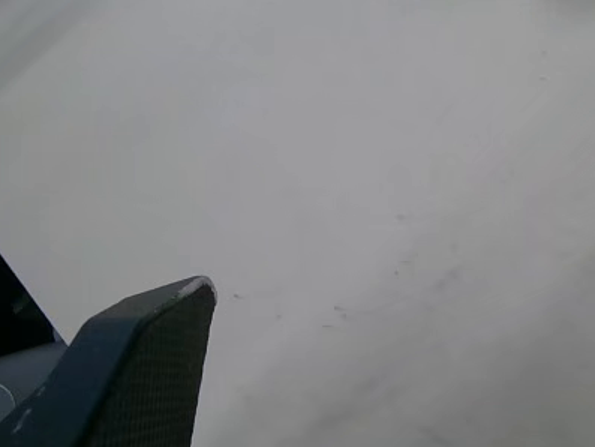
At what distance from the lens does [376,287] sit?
0.180 metres

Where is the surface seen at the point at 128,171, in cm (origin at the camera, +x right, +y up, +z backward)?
(-6.7, 2.0, -24.6)

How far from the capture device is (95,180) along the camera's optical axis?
250 mm

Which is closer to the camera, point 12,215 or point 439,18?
point 439,18

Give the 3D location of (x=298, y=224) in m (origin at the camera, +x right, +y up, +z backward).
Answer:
(0.001, -0.001, -0.202)

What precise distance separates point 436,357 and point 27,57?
0.849ft

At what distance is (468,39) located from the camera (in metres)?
0.213

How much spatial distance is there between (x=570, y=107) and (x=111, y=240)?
0.564 ft

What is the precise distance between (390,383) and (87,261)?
0.128m

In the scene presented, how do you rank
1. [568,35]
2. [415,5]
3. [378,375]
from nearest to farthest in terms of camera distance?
[378,375], [568,35], [415,5]

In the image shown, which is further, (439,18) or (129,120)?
(129,120)

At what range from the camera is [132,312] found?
0.080m

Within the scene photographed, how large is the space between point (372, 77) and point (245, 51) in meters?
0.062

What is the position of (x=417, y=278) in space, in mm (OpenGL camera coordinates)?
(37, -17, -176)

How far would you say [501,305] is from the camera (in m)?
0.162

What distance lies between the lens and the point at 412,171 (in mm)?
195

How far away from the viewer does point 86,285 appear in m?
0.225

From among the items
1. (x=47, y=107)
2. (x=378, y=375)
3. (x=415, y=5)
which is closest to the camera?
(x=378, y=375)

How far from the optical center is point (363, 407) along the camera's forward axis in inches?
6.44

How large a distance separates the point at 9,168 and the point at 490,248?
213mm

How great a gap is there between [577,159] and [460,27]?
7.3 centimetres

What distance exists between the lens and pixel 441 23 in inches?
8.73

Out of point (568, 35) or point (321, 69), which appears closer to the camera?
point (568, 35)
